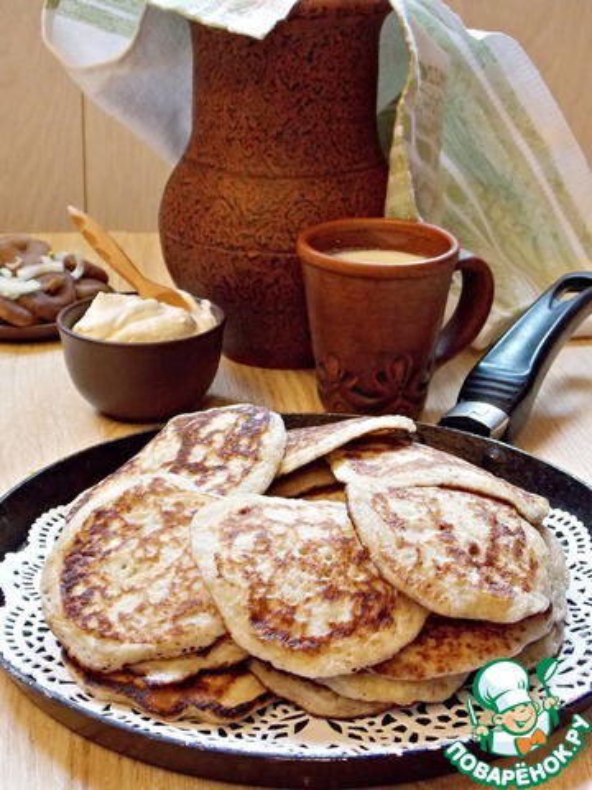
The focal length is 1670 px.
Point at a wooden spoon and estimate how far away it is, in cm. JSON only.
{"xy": [122, 260], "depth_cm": 99.2}
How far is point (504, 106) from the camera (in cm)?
106.9
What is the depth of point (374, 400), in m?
0.918
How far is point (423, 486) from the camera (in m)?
0.708
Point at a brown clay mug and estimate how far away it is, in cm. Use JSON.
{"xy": [387, 310], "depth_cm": 88.9}
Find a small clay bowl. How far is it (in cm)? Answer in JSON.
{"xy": [140, 369], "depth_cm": 90.1}
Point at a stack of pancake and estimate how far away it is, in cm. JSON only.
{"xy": [298, 568], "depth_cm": 66.3}
